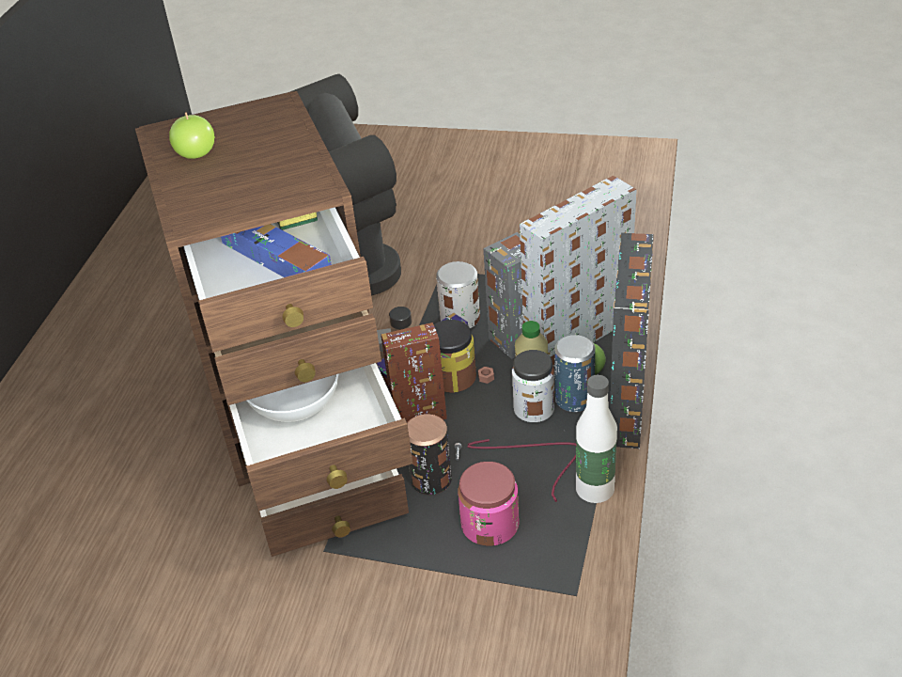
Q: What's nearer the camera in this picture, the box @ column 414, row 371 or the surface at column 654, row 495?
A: the box @ column 414, row 371
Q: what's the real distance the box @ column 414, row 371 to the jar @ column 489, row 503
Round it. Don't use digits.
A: twenty-eight centimetres
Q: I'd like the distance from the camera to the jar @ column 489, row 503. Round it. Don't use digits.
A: one hundred sixty-one centimetres
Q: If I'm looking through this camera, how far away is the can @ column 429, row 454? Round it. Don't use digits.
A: one hundred sixty-nine centimetres
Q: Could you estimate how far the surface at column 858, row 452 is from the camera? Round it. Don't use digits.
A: two hundred eighty centimetres
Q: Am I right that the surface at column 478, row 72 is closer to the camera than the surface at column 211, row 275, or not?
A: no
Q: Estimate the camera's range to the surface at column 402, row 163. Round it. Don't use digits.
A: two hundred forty-eight centimetres
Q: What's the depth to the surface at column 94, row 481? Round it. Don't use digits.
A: one hundred eighty-three centimetres
